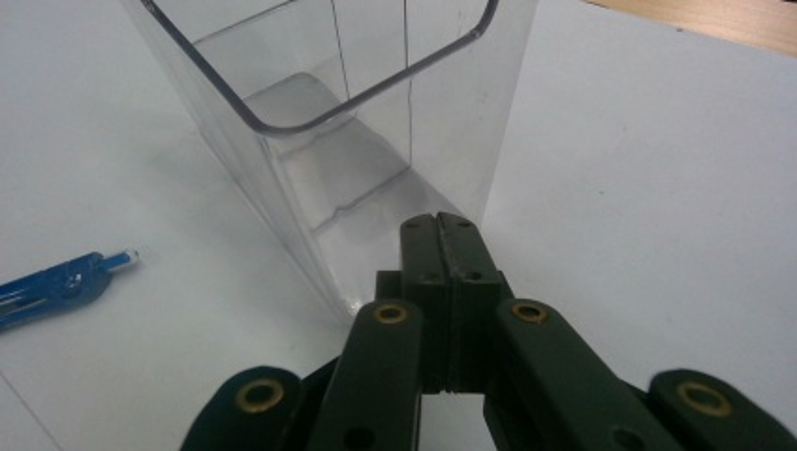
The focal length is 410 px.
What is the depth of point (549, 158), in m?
0.167
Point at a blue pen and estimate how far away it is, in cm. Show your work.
Position in the image: (70, 284)
Endpoints: (59, 266), (74, 307)
Apparent span = √((74 − 59)² + (307 − 266)²) = 44 px
Real span ≈ 1.5 cm
Depth = focal length × real span ÷ apparent span = 410 × 1.5 ÷ 44 = 14.0 cm
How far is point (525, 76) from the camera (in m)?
0.196
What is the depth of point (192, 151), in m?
0.179
